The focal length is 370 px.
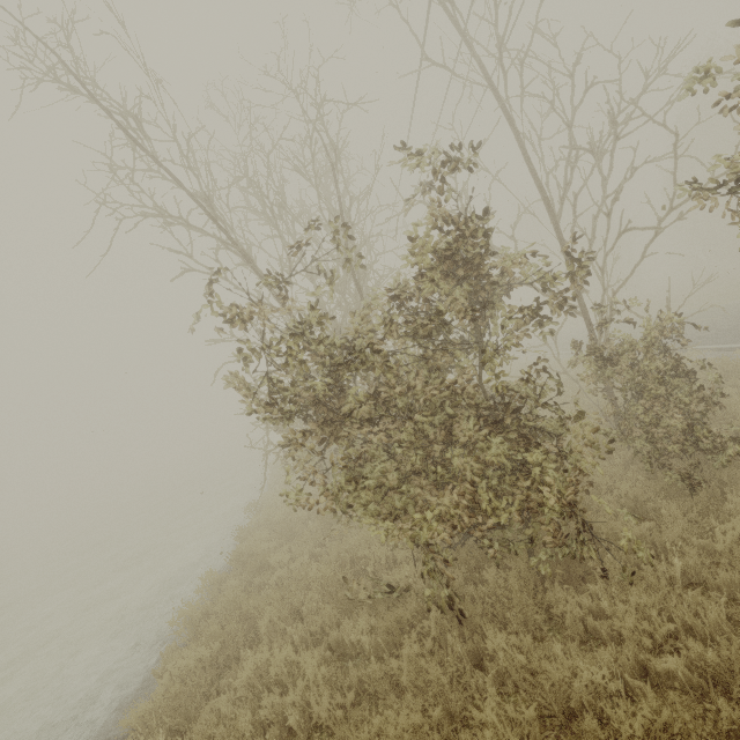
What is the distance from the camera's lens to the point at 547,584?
16.5ft

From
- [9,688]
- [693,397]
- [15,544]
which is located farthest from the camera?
[15,544]

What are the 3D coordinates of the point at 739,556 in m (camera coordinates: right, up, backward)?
(4.34, -2.19, -4.34)

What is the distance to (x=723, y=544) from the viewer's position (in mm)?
4457

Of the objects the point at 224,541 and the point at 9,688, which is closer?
the point at 9,688

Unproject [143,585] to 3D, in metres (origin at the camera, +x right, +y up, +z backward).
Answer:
(-7.37, -7.03, -12.07)

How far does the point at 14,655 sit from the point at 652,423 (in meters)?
17.4

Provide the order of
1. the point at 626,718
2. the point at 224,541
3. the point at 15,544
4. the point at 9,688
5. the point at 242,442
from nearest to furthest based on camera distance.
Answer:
the point at 626,718
the point at 9,688
the point at 224,541
the point at 15,544
the point at 242,442

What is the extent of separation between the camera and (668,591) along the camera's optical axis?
4.55 metres

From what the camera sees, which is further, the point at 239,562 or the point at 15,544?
the point at 15,544

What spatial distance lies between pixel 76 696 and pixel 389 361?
9.28 m

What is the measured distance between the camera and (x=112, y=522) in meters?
24.9

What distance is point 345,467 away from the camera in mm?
3951

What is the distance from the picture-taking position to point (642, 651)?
3.71 m

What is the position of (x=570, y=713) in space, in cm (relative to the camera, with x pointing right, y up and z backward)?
(196, -336, -362)

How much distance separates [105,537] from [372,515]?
78.8 feet

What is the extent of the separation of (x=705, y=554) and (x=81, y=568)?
2251 centimetres

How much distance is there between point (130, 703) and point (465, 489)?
22.2ft

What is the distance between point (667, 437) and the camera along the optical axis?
636 centimetres

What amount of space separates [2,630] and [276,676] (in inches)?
597

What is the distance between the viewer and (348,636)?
17.7 ft

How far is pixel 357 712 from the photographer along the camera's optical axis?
423 cm

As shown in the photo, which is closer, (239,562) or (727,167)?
(727,167)
